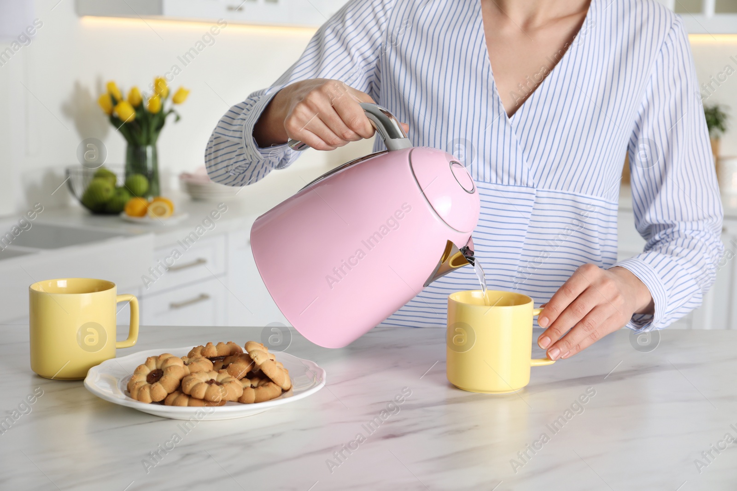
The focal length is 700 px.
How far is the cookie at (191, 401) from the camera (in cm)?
62.0
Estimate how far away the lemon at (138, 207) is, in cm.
200.8
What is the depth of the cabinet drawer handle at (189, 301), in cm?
211.3
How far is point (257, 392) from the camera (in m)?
0.642
